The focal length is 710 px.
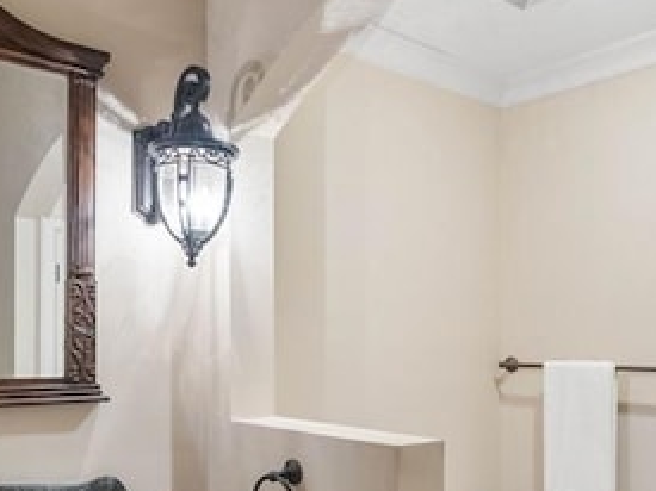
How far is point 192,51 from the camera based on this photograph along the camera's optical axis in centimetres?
218

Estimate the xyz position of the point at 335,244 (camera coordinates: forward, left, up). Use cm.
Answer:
(264, -2, -1)

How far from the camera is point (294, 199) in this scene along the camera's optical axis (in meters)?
2.61

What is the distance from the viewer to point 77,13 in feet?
6.40

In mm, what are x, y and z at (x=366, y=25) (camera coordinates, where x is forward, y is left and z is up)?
(1917, -91, 544)

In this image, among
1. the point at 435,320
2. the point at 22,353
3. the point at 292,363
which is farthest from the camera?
the point at 435,320

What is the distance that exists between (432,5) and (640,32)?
32.1 inches

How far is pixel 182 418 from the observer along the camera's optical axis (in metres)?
2.00

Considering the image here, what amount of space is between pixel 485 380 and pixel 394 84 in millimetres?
1305

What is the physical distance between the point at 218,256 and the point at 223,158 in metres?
0.34

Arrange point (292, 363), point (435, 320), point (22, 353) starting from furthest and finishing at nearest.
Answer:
point (435, 320)
point (292, 363)
point (22, 353)

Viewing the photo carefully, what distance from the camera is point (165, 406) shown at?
197 cm

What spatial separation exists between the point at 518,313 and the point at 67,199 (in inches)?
81.3

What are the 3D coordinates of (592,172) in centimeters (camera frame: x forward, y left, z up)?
(301, -106, 27)

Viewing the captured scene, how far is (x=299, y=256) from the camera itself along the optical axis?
2.57m

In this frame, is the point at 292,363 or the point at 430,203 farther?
the point at 430,203

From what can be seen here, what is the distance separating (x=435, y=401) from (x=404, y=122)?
1129mm

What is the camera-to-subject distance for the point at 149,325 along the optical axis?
1970 mm

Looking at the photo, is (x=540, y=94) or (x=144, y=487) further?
(x=540, y=94)

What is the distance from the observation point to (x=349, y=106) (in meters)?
2.77

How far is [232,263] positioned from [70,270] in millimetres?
454

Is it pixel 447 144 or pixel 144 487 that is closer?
pixel 144 487

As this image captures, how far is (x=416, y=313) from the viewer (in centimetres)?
288
